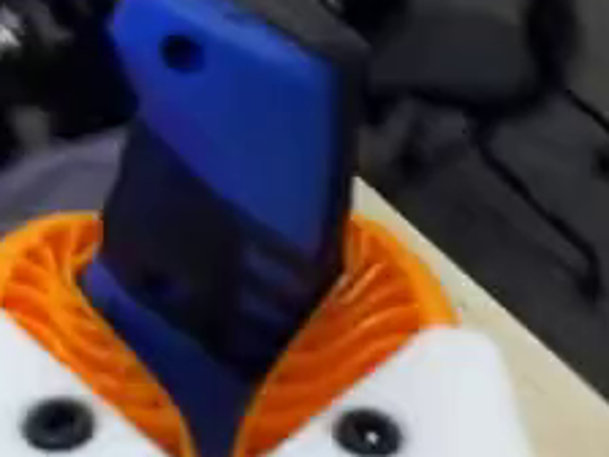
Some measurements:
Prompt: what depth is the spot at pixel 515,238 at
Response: It's roughly 2.57 metres from the lens.

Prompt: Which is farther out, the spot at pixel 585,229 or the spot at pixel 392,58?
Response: The more distant is the spot at pixel 585,229.

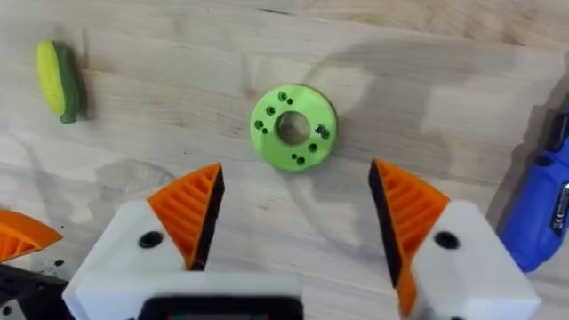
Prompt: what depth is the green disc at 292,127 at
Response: It's roughly 0.35 metres from the lens.

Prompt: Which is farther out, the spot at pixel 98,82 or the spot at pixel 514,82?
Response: The more distant is the spot at pixel 98,82.

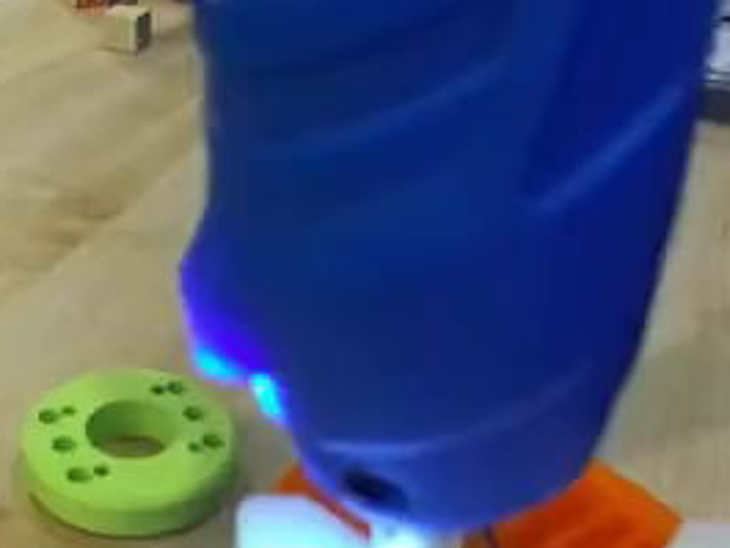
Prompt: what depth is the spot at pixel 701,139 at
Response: It's roughly 0.81 metres from the lens.

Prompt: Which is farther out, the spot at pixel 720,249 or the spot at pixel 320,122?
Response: The more distant is the spot at pixel 720,249.

